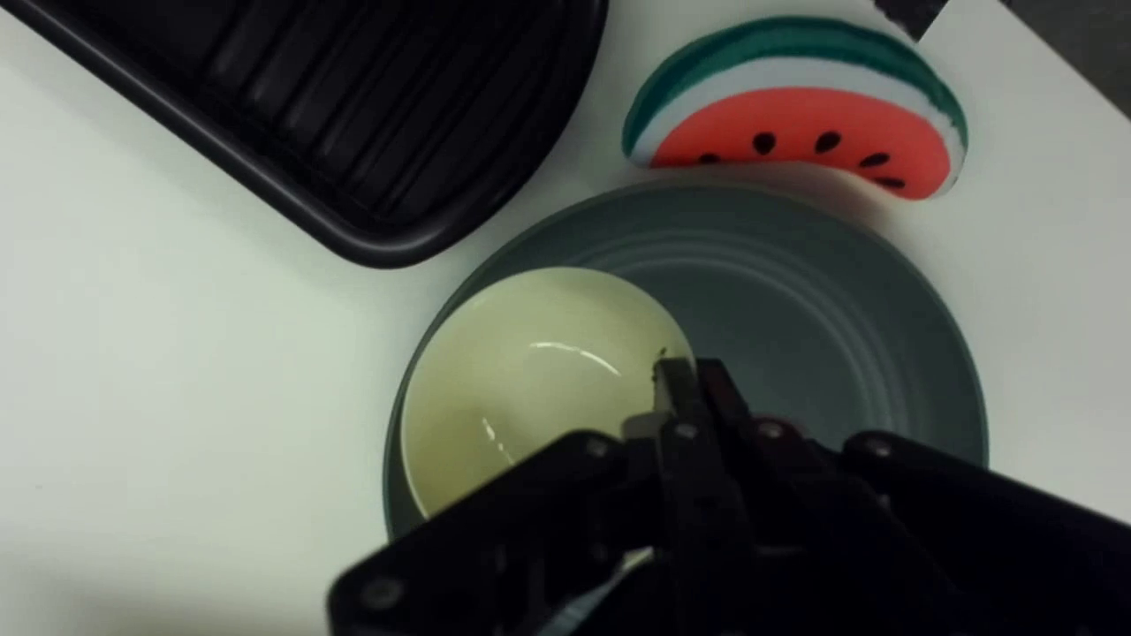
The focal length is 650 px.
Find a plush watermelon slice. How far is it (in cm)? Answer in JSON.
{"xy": [795, 89], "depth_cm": 22.7}
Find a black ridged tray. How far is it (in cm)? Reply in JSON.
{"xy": [378, 109], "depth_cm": 26.9}
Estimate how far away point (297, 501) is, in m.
0.305
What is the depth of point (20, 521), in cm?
30.2
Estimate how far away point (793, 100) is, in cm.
22.9
